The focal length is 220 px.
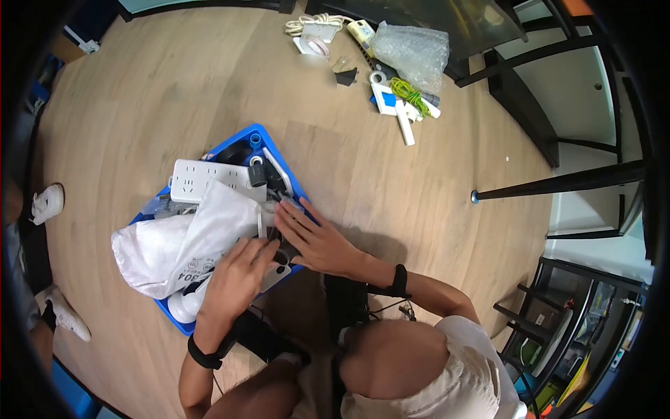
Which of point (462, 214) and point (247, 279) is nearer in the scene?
point (247, 279)

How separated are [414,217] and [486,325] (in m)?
0.859

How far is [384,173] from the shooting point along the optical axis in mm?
538

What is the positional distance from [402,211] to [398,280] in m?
0.242

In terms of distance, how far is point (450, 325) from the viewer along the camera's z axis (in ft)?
0.832

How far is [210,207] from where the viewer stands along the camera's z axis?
0.307 m

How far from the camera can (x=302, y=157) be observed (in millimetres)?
476

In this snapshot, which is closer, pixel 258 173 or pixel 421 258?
pixel 258 173

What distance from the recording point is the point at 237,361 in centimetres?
46.9

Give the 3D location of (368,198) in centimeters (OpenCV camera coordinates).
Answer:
(9.0, -3.2, 53.1)

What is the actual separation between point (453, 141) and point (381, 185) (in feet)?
1.058

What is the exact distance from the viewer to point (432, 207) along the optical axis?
1.945 feet

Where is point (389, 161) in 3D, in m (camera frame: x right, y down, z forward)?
(0.148, -0.130, 0.537)

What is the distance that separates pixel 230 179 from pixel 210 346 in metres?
0.287

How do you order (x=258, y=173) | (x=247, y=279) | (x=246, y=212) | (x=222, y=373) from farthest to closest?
(x=222, y=373)
(x=258, y=173)
(x=246, y=212)
(x=247, y=279)

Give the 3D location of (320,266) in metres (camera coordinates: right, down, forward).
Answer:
(-0.021, 0.094, 0.360)

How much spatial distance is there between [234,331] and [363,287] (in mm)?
339

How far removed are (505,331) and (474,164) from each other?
1216 mm

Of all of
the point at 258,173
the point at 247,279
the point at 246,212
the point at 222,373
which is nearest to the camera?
the point at 247,279

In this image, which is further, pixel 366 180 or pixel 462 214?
pixel 462 214

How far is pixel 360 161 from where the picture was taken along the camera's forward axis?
1.698 feet

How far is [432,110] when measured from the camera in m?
0.533

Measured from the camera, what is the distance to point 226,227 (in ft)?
1.048
